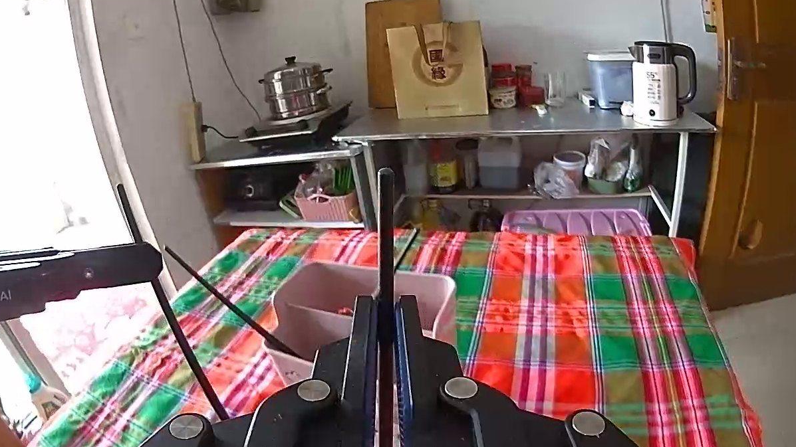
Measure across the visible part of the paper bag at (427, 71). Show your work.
True size ≈ 30.5 cm
Edges: (392, 74), (483, 67)
Apparent size = √((483 - 392)² + (74 - 67)²) = 91 px
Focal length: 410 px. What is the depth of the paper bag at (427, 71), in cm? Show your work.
Depth = focal length · true size / apparent size = 410 · 30.5 / 91 = 137.4 cm
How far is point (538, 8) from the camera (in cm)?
132.8
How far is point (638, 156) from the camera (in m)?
1.292
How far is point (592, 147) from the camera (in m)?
1.342
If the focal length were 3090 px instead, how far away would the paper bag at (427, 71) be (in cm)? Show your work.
Depth = focal length · true size / apparent size = 3090 · 30.5 / 91 = 1035.7 cm
